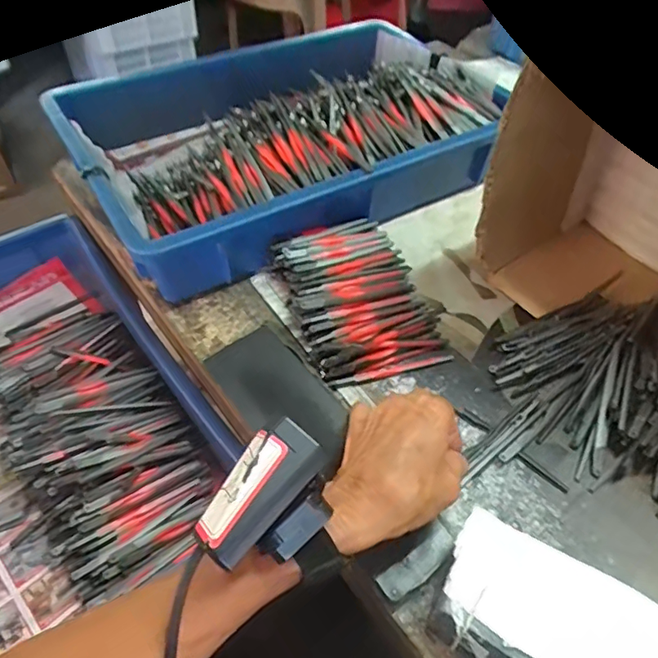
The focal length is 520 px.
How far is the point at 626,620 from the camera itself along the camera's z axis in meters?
0.262

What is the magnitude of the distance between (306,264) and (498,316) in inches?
6.69

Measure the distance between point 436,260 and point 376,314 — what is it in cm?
10.6

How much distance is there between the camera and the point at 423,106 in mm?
508

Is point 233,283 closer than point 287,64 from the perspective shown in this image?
Yes

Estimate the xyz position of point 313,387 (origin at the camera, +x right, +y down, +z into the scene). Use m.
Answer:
(-0.011, 0.043, 0.388)

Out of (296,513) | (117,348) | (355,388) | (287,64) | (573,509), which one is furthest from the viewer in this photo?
(287,64)

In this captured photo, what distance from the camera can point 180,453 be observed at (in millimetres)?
443

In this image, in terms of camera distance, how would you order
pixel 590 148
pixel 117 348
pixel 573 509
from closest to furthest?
pixel 573 509, pixel 590 148, pixel 117 348

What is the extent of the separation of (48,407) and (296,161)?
0.295 meters

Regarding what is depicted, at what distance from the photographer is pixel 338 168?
0.458 meters

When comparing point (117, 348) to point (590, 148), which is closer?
point (590, 148)

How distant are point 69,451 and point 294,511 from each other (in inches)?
10.04

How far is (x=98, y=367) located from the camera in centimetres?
48.1

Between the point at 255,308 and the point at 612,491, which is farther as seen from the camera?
the point at 255,308

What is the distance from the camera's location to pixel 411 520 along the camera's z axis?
0.273 meters

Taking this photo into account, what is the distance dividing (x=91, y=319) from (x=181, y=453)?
191 millimetres

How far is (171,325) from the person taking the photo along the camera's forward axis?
436 millimetres

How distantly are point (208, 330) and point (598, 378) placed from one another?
30.1 cm

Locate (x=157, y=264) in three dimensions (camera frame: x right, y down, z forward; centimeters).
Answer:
(-13.0, -4.9, 39.6)

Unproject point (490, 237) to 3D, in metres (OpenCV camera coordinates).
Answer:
(0.139, -0.079, 0.452)

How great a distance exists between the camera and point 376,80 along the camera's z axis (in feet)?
1.694

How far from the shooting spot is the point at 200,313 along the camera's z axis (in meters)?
0.439
